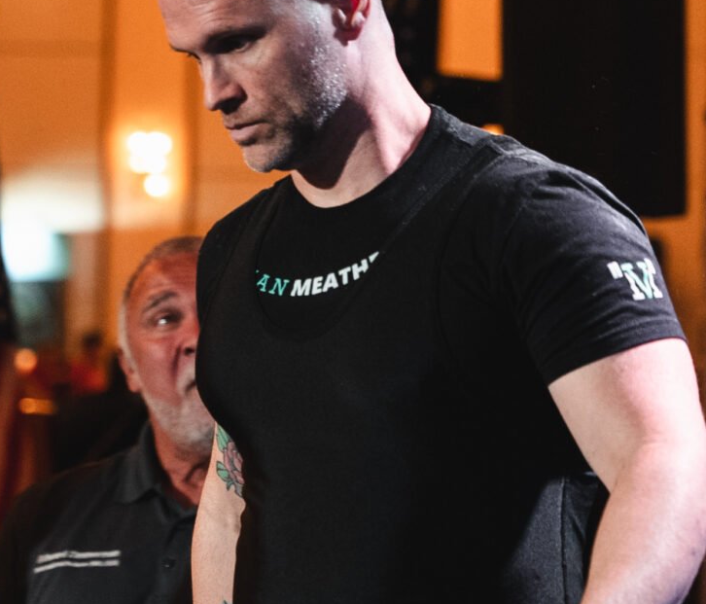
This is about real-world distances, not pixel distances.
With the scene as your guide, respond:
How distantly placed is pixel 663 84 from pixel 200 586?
1834 millimetres

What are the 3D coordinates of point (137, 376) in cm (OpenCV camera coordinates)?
(-36, 13, 257)

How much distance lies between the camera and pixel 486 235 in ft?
4.54

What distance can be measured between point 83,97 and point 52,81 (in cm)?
31

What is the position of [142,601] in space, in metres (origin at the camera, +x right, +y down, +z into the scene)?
(-0.32, 0.46, 2.31)

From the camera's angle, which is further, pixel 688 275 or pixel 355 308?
pixel 688 275

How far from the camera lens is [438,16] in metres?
3.82

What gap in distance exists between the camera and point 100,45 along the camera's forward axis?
12938 mm

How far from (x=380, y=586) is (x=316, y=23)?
55 centimetres

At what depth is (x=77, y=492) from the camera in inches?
95.8

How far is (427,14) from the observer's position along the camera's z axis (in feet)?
12.5

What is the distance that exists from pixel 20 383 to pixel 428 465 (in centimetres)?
337

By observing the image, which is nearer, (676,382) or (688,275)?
(676,382)

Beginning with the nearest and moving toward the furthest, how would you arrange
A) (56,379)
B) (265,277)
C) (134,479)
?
(265,277) → (134,479) → (56,379)

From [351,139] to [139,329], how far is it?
111cm

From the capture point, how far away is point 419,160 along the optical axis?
1.52 m

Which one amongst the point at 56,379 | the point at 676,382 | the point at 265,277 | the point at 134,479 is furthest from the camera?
the point at 56,379

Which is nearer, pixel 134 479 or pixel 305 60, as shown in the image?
pixel 305 60

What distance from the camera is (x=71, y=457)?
4777 millimetres

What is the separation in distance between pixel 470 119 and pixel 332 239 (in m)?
2.13

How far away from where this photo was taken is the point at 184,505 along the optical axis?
7.87 feet

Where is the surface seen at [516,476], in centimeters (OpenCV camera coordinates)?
(15, 16, 142)

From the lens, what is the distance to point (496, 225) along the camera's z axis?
138 centimetres
